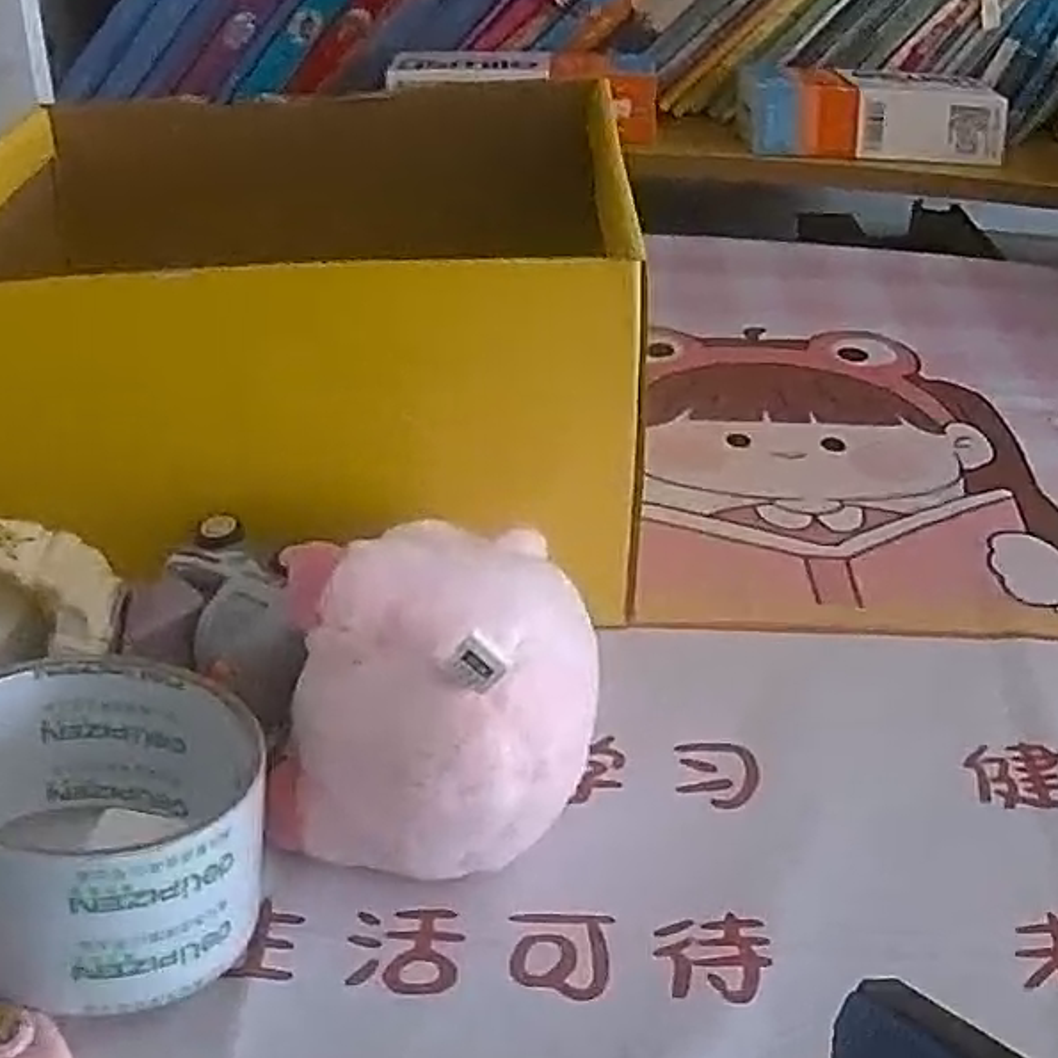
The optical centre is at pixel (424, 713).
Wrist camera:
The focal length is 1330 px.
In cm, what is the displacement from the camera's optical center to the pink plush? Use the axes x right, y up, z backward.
0.5, -2.1, -28.8
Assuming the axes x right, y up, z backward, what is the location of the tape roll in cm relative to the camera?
-8.2, -3.2, -33.9
